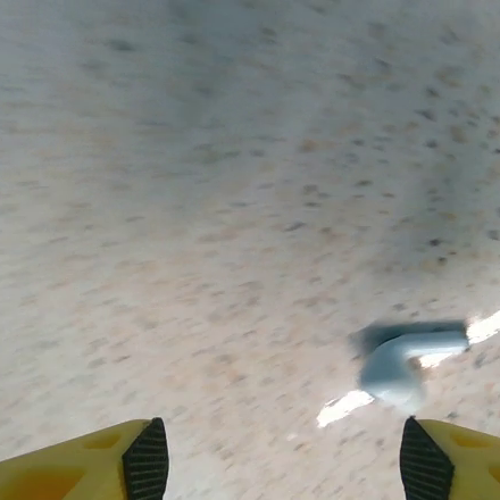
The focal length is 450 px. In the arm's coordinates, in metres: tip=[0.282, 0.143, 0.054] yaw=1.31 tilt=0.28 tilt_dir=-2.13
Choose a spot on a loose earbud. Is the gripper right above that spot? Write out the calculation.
Loose earbud: pixel (402, 361)
Spot straight below the gripper: (324, 332)
Gap right in the picture: about 0.023 m
Gap up in the picture: about -0.006 m
Picture right, in the arm's axes = (cos(yaw), sin(yaw)) = (cos(1.31), sin(1.31)) = (0.258, 0.966)
Picture up, in the arm's axes = (-sin(yaw), cos(yaw)) = (-0.966, 0.258)
Move = gap right * picture right + gap up * picture up = 0.023 * (0.258, 0.966) + (-0.006) * (-0.966, 0.258) = (0.012, 0.021) m
New position = tip + move = (0.282, 0.143) + (0.012, 0.021) = (0.294, 0.164) m
Length of the move = sqrt(0.012^2 + 0.021^2) = 0.024 m
Lined up (within 0.02 m)? 0.024 >= 0.02, so no
